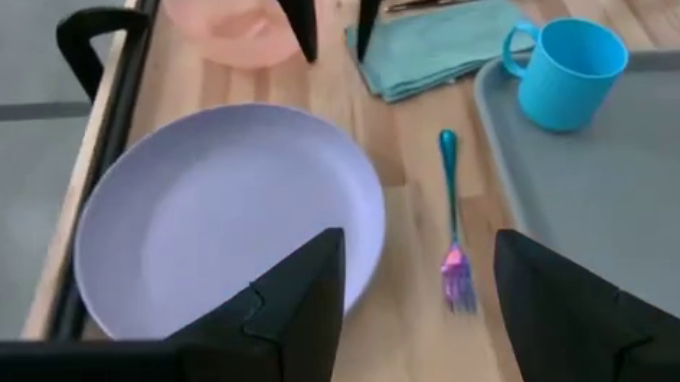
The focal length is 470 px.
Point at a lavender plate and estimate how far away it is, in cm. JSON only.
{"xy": [248, 176], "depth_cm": 45.3}
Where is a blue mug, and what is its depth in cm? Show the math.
Location: (572, 77)
Edges: (525, 114), (586, 20)
Apparent span = sqrt((586 - 525)**2 + (114 - 20)**2) = 112 px
Actual span ~ 11.1 cm
Distance from the camera = focal length * actual span / apparent span = 470 * 11.1 / 112 = 46.6 cm
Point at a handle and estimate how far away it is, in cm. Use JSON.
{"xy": [523, 26], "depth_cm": 48.6}
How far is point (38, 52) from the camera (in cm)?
171.3
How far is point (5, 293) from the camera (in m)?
1.186
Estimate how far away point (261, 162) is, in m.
0.464
